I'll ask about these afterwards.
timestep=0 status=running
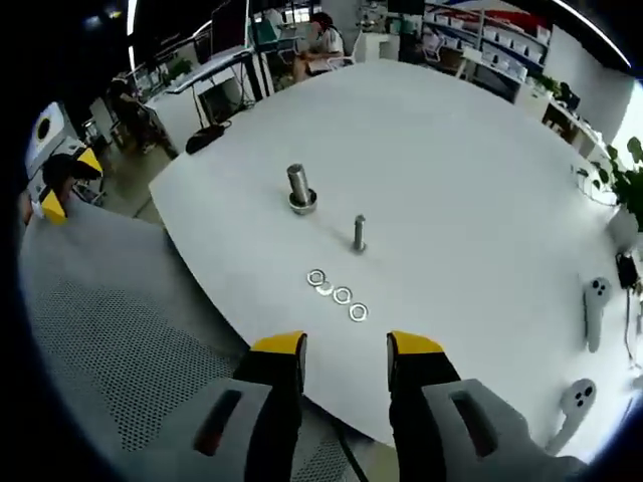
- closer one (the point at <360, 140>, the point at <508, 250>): the point at <508, 250>
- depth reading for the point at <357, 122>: 39.4 centimeters
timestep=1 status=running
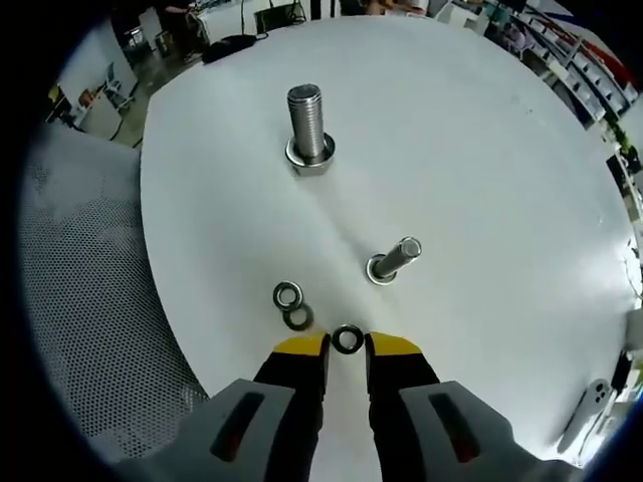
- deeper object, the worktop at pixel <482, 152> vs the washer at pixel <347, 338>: the worktop
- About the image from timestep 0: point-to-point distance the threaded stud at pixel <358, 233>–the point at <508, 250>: 22.1 centimeters
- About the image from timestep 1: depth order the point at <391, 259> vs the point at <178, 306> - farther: the point at <178, 306>
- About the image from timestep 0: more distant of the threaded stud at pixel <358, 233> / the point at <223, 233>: the point at <223, 233>
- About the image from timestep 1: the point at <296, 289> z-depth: 13.0 centimeters
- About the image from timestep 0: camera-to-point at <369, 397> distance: 16.0 centimeters
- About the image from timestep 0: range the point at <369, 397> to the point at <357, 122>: 46.0 centimeters
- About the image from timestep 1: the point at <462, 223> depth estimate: 14.5 centimeters
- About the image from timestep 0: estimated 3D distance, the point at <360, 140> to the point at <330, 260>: 24.2 centimeters
